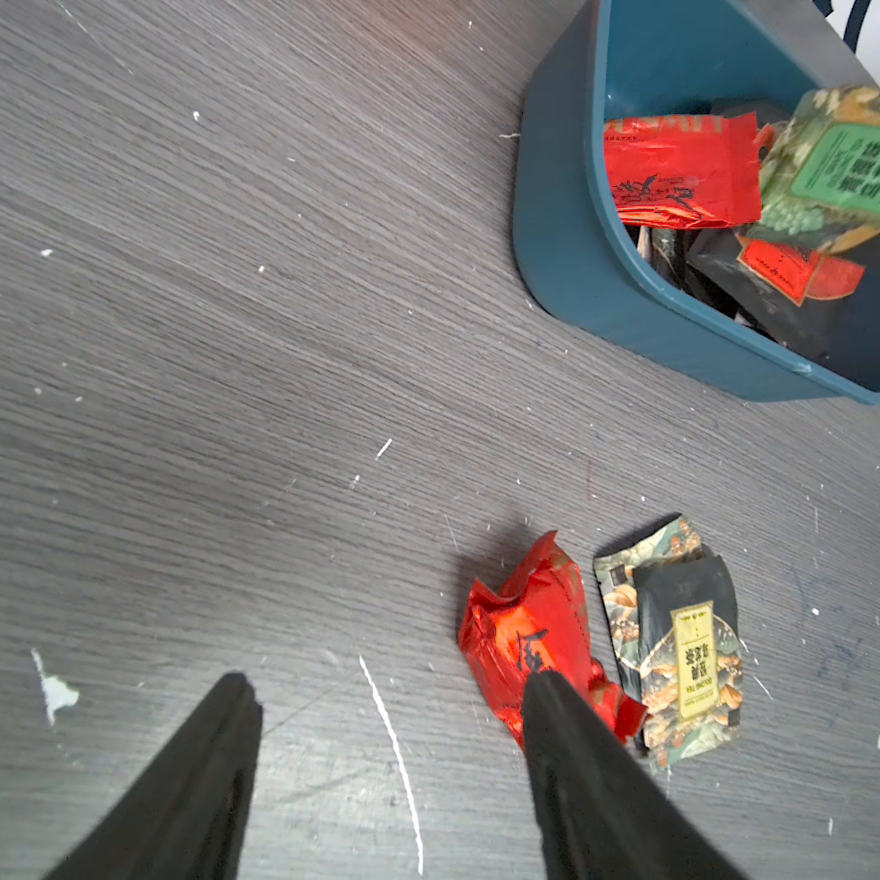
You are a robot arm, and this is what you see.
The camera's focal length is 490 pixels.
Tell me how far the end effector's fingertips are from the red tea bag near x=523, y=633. Looks like 108 millimeters.
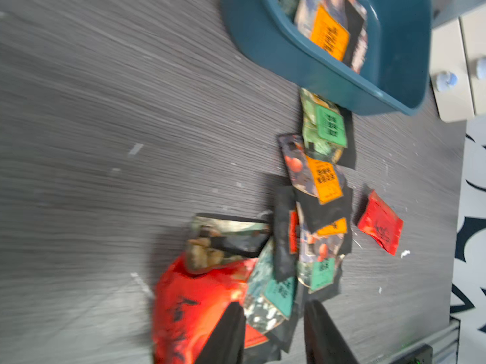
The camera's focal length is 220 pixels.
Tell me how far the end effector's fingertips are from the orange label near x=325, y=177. Looks like 154 millimeters.
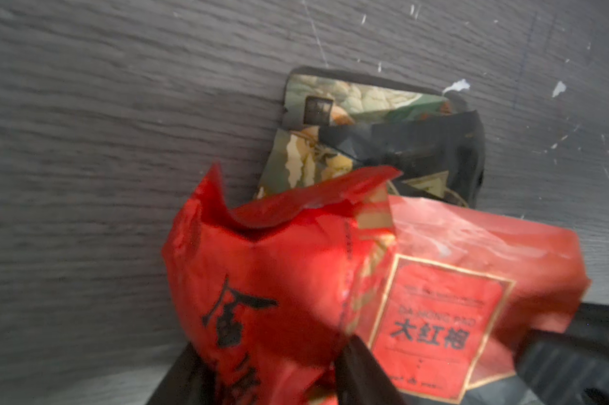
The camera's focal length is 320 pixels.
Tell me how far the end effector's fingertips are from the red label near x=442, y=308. Looks like 54 millimeters.
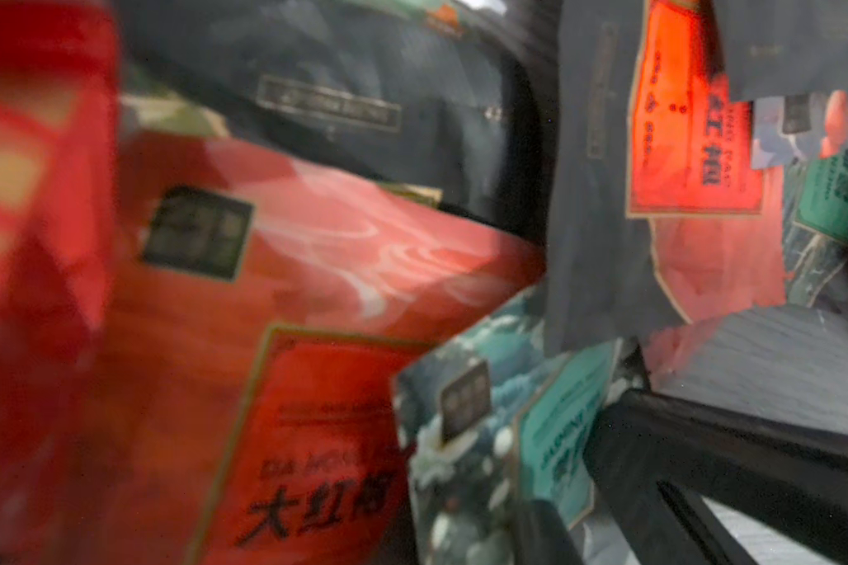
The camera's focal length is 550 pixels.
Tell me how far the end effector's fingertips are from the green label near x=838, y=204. Looks like 143 millimeters.
